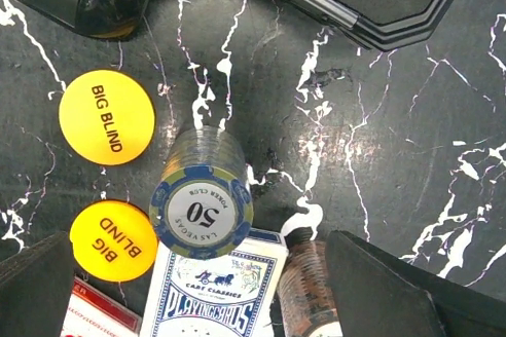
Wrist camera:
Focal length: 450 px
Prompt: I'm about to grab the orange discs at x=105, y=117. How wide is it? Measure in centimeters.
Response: about 4.9 cm

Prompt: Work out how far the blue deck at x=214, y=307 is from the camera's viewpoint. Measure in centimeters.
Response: about 24.2 cm

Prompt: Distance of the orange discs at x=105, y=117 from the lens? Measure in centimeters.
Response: about 22.3 cm

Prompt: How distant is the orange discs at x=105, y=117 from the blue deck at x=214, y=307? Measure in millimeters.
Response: about 116 mm

